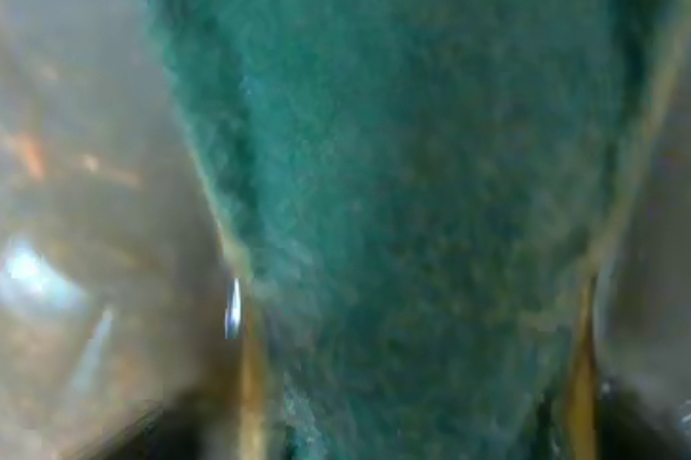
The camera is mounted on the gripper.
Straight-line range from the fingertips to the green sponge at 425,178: 4.4 centimetres.
